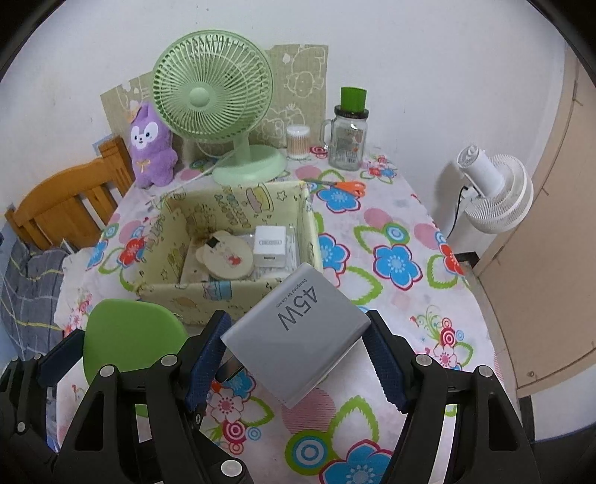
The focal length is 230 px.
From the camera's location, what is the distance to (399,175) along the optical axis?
0.482 m

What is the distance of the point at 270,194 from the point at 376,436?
32.7cm

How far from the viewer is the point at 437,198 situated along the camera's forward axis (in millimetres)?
765

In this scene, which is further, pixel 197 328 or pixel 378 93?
pixel 378 93

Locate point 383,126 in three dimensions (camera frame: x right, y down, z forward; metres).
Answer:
(0.245, -0.363, 0.538)

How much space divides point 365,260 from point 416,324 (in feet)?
0.395

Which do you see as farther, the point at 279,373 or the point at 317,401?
the point at 317,401

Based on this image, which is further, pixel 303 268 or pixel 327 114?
pixel 327 114

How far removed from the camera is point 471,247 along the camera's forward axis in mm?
1106

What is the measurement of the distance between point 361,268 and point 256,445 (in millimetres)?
271

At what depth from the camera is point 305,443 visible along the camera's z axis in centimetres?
18.4

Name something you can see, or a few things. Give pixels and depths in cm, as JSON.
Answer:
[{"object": "fabric storage box", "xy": [194, 294], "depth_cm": 19.6}, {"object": "green desk fan", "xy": [212, 101], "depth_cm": 27.3}, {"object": "floral tablecloth", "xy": [395, 261], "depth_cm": 33.0}]

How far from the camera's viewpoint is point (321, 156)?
0.532 m

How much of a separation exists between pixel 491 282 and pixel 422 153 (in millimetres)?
991

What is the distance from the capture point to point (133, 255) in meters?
0.348

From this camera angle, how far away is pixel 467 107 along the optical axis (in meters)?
0.459

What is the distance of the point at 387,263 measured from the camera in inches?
12.90

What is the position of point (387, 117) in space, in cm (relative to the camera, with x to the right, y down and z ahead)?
(25.3, -38.1, 51.8)
